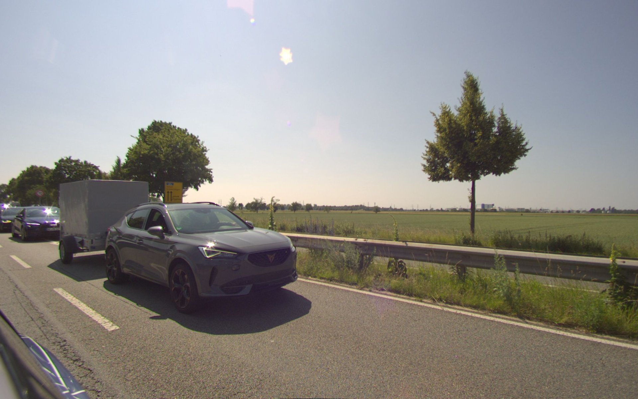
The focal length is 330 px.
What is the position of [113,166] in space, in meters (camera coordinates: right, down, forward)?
(-35.63, -5.52, 58.76)

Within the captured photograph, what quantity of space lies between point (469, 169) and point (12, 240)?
2276 centimetres

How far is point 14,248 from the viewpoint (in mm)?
11836

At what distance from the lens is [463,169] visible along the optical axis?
18.2 meters

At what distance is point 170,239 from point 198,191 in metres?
42.9

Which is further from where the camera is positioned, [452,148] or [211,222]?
[452,148]

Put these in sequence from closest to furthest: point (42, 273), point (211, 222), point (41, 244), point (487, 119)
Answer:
point (211, 222) → point (42, 273) → point (41, 244) → point (487, 119)

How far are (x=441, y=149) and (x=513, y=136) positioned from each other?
3.85 metres

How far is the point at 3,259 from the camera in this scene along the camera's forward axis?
935cm

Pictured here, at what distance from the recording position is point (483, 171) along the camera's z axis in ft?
59.6

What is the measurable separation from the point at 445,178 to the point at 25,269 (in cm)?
1949

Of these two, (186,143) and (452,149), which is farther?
(186,143)

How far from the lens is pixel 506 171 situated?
1880cm

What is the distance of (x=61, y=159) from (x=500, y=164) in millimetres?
81730

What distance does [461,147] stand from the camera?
18989mm

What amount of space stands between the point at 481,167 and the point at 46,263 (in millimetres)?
19363

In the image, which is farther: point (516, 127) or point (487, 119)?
point (487, 119)

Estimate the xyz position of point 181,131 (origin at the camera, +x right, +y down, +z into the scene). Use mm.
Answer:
(-17802, -8688, 44603)

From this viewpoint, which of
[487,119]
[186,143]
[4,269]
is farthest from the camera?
[186,143]

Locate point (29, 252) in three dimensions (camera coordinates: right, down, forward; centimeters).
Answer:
(-919, 170, 1072)

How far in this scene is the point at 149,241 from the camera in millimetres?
5216

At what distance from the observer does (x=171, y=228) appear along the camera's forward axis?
5.10 meters

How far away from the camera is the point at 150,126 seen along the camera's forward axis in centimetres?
4285
